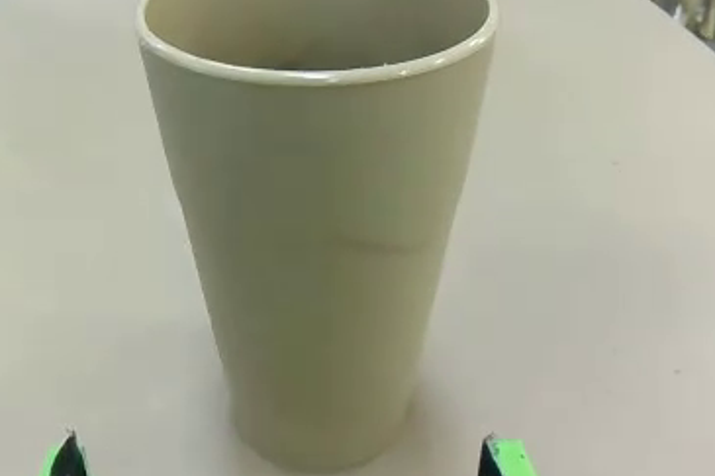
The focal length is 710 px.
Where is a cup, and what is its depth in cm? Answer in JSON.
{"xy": [318, 200], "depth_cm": 15.1}
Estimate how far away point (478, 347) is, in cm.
28.0
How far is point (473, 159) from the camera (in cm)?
37.9
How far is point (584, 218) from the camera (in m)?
0.337
